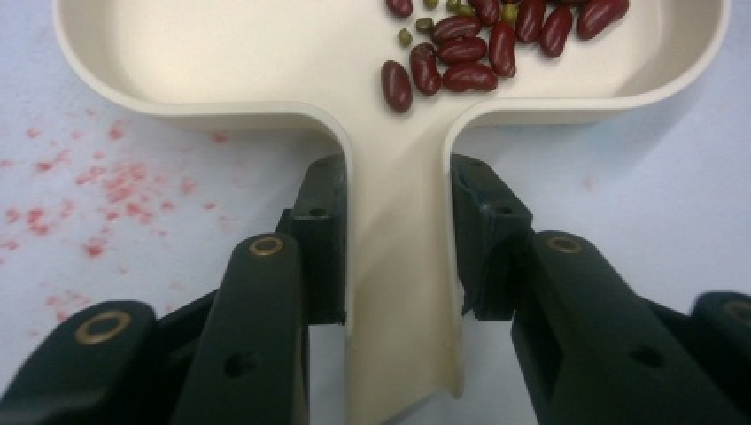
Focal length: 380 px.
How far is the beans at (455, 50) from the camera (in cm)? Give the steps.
Real span ~ 1.3 cm
Edge pixels: (437, 54), (486, 46)
Span in pixels = sqrt((486 - 437)**2 + (54 - 46)**2) = 50 px
Distance = focal length * real span / span in pixels = 380 * 1.3 / 50 = 9.9 cm
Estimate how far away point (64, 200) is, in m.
0.116
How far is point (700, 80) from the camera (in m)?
0.115
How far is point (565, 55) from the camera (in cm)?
10.5
